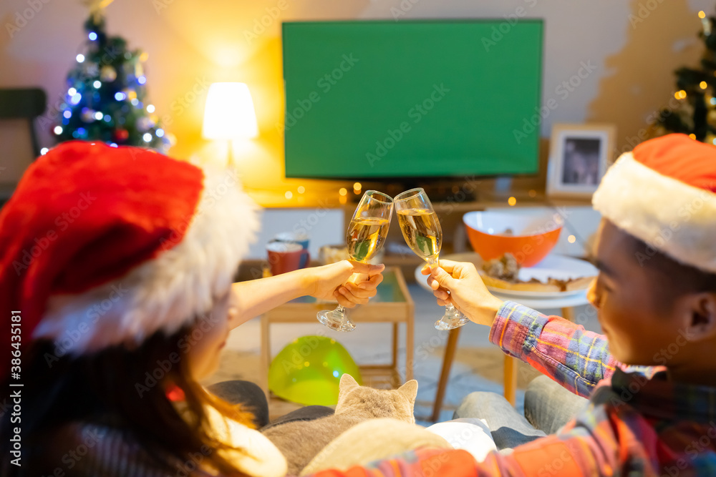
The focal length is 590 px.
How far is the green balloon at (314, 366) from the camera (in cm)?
199.1
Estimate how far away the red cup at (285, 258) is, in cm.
213.7
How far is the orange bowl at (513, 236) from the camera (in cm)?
210.2
